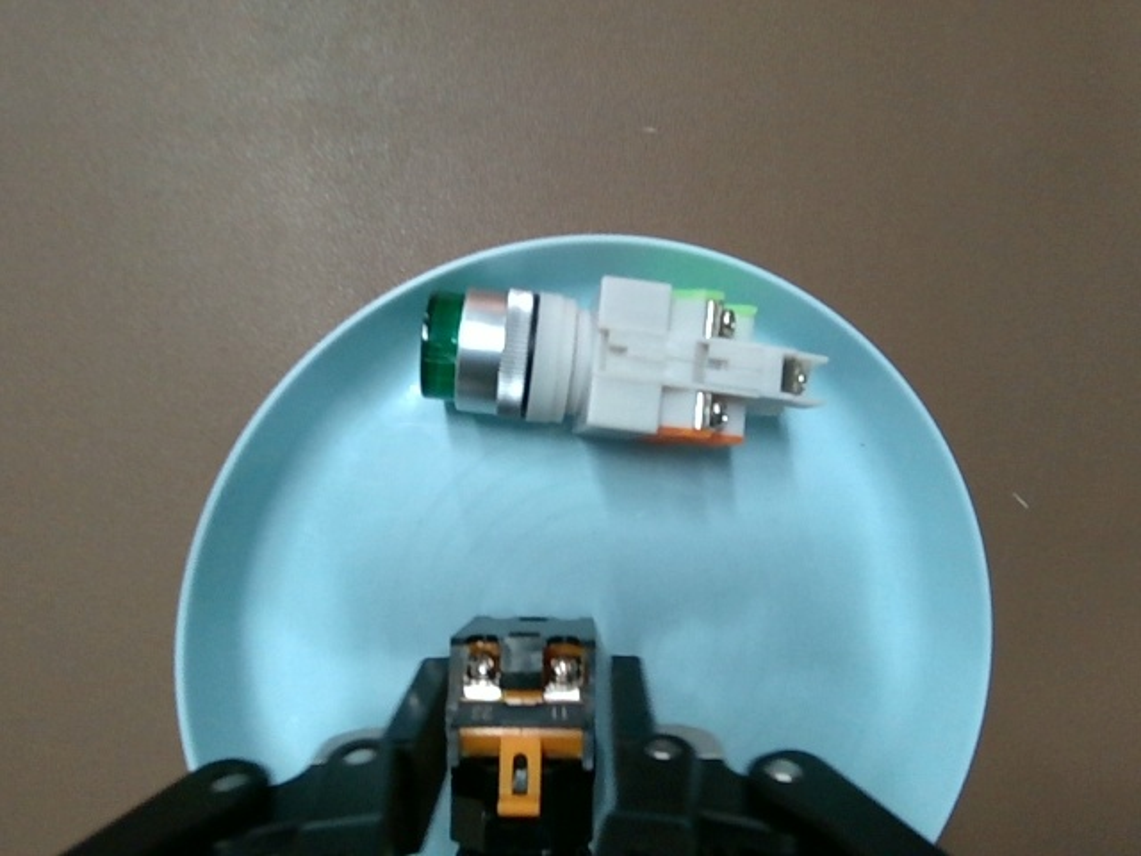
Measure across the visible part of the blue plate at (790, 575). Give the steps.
Actual size ≈ 17.7 cm
Edge pixels: (215, 485), (982, 555)
Size in pixels = √((982 − 215)² + (555 − 485)²) = 770 px
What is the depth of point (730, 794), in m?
0.111
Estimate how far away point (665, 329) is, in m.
0.139
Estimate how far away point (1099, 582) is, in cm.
18.8
